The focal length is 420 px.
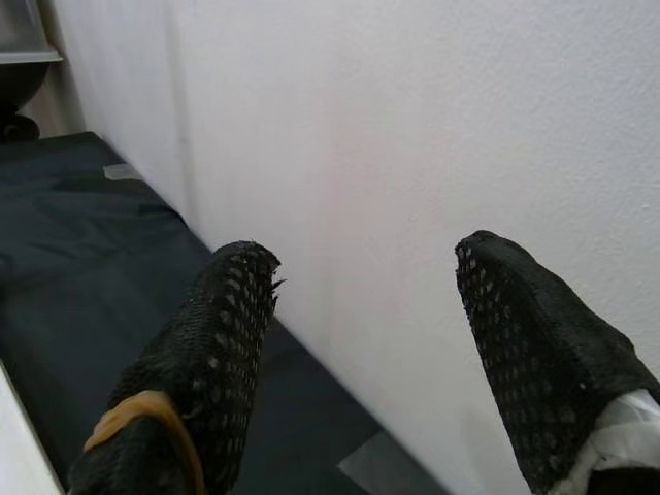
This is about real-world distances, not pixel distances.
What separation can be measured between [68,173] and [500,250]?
1044 millimetres

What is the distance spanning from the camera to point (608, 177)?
216 mm

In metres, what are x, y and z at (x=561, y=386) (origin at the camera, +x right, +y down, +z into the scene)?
(0.034, 0.022, 0.062)

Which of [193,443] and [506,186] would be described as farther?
[506,186]

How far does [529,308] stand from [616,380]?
0.016 metres

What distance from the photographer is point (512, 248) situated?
0.274ft

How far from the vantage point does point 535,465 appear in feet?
0.220

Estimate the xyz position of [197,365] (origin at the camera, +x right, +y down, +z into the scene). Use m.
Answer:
(-0.019, 0.018, 0.060)

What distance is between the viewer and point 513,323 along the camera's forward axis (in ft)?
0.243

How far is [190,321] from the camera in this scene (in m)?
0.067

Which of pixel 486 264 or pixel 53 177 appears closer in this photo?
pixel 486 264

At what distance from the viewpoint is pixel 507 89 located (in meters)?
0.246

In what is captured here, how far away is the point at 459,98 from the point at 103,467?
0.277 m

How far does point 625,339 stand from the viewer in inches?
2.59

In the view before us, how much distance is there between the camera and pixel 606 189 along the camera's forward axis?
0.218 meters

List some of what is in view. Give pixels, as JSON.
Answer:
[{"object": "plain white wall", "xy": [413, 133]}]

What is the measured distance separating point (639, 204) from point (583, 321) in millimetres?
182

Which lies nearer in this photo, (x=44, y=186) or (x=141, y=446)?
(x=141, y=446)
